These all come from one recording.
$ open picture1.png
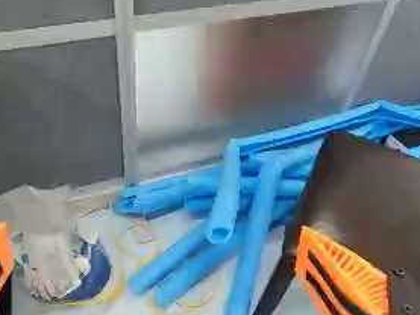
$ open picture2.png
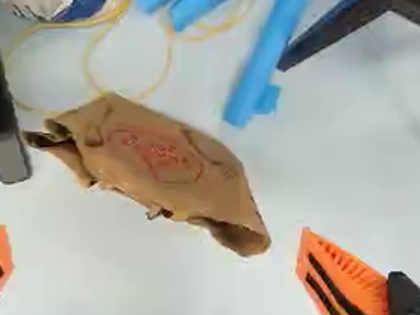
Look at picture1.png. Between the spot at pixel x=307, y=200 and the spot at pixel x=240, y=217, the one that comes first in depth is the spot at pixel x=307, y=200.
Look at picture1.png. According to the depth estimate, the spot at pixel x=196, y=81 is 41.7in from the camera.
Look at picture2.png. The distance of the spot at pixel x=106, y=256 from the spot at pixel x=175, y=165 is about 12.6in.
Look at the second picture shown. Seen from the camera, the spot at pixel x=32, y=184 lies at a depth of 29.8in.
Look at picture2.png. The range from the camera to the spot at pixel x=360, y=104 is 35.0in.
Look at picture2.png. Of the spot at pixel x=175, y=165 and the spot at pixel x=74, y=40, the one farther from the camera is the spot at pixel x=74, y=40.
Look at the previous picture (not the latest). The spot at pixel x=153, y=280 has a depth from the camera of 39.7in.
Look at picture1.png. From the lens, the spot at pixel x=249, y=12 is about 38.9in away.
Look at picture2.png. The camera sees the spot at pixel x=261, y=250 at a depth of 20.8in.
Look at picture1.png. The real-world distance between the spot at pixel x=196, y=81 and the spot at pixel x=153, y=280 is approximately 23.1in.
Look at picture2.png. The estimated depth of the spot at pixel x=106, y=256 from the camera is 30.8in.
